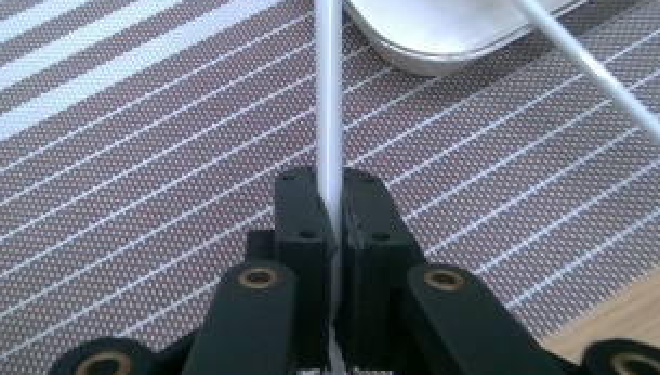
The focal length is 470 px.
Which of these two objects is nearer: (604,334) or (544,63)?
(604,334)

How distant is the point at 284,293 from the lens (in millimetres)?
71

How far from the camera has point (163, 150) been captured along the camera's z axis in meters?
0.163

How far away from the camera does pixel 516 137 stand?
16.4 cm

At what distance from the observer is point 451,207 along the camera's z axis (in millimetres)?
154

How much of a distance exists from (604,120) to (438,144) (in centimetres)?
5.6

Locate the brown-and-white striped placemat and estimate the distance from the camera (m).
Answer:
(104, 161), 0.162 m

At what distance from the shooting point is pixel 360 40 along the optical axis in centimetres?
18.0

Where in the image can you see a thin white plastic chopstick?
[327, 74]

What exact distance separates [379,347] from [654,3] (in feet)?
0.581

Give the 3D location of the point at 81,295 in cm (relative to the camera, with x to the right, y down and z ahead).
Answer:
(-8.0, 3.5, 14.3)

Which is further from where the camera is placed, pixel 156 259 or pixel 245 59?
pixel 245 59

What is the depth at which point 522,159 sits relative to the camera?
16.0 centimetres

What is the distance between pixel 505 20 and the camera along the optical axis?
0.588 feet

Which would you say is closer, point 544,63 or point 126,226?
point 126,226

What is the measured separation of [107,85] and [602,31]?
0.184 metres

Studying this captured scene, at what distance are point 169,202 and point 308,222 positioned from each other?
0.084m

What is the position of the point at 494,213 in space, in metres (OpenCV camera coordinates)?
(0.052, 0.008, 0.153)

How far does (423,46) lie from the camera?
0.175 meters

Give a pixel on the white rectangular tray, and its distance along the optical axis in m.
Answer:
(466, 7), 0.182 m
